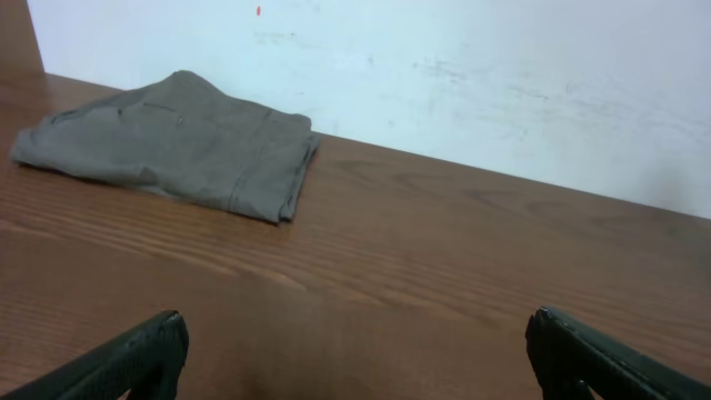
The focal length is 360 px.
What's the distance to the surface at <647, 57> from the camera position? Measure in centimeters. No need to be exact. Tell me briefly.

That's 50 cm.

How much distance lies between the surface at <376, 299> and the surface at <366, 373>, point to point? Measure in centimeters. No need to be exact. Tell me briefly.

Looks like 7 cm.

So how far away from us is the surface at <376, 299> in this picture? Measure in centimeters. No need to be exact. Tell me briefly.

It's 32 cm away.

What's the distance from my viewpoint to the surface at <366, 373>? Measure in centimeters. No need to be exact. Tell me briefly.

Roughly 26 cm.

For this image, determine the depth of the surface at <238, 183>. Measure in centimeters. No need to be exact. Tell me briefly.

Maybe 38 cm.

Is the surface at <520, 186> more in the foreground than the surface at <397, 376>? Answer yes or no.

No.

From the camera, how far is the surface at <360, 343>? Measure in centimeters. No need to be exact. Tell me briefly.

Depth: 28 cm.

